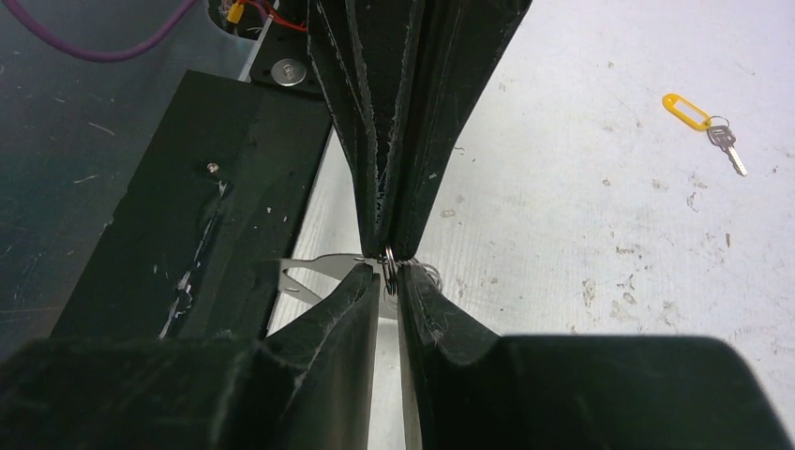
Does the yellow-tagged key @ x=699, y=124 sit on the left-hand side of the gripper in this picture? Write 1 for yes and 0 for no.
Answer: 0
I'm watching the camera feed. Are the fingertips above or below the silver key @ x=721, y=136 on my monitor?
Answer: below
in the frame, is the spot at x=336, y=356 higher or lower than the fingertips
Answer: lower
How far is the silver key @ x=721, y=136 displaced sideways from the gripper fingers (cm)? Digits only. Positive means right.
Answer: 31
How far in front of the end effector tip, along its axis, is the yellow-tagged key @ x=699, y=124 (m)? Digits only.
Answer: 0.24
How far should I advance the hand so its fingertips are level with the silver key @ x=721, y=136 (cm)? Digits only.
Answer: 22
